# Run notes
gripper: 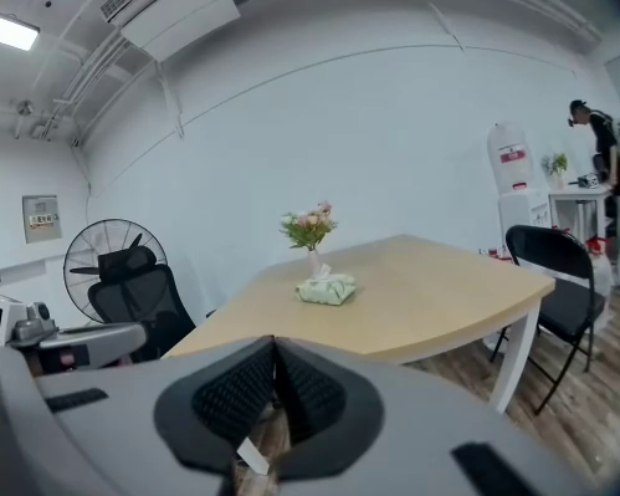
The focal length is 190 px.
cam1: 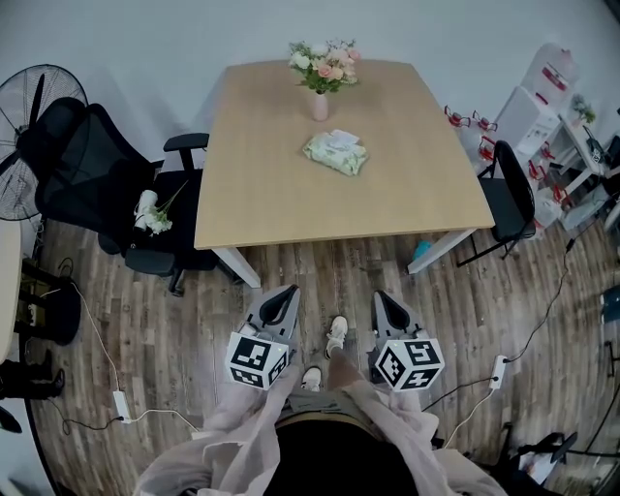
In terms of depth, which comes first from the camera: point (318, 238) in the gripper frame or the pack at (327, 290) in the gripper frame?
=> pack at (327, 290) in the gripper frame
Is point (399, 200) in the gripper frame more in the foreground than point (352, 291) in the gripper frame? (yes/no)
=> No.
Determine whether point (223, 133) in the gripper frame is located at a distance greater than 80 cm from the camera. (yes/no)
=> Yes.
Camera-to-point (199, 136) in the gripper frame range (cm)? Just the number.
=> 124.8
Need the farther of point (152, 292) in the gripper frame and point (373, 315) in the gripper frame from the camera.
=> point (152, 292) in the gripper frame
